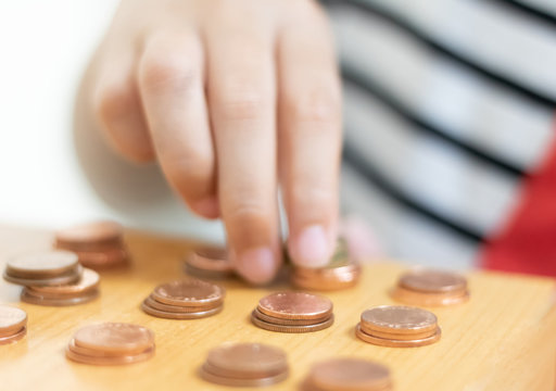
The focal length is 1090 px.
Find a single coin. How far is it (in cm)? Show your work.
Location: (110, 358)
Opposite edges: (67, 357), (153, 355)
Span in pixels = √((153 − 67)² + (357 − 355)²) = 86 px
True span ≈ 1.9 cm
Depth = focal length × true span ÷ span in pixels = 1090 × 1.9 ÷ 86 = 24.1 cm
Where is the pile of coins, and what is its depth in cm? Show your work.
Location: (111, 344)
Opposite edges: (66, 348), (153, 341)
Span in pixels = √((153 − 66)² + (348 − 341)²) = 87 px
True span ≈ 1.9 cm
Depth = focal length × true span ÷ span in pixels = 1090 × 1.9 ÷ 87 = 23.8 cm
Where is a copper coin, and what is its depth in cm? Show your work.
Location: (243, 380)
Opposite edges: (201, 377), (285, 379)
Span in pixels = √((285 − 201)² + (379 − 377)²) = 84 px
True span ≈ 1.7 cm
Depth = focal length × true span ÷ span in pixels = 1090 × 1.7 ÷ 84 = 22.1 cm
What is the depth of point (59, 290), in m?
0.278
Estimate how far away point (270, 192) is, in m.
0.313
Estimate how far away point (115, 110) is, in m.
0.342
